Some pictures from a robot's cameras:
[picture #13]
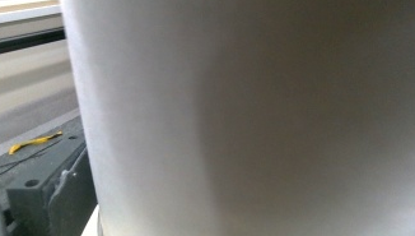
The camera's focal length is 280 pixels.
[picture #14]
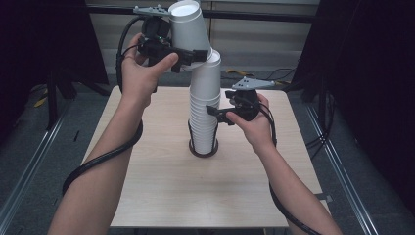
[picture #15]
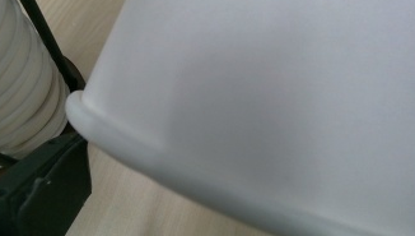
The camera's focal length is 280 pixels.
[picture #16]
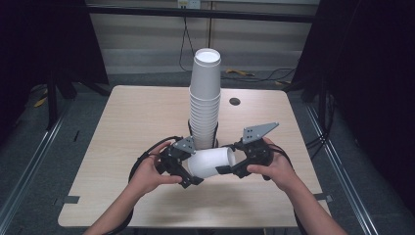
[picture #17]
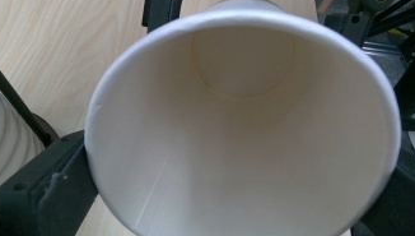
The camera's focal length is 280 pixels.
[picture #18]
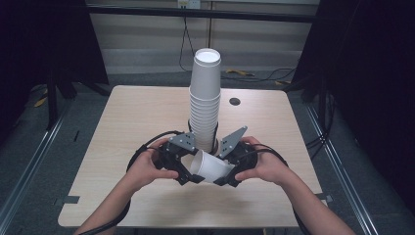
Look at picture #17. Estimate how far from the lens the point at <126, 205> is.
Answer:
roughly 0.09 m
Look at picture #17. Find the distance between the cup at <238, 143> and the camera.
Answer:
roughly 0.13 m
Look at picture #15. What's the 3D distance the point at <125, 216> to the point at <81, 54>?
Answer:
roughly 0.13 m
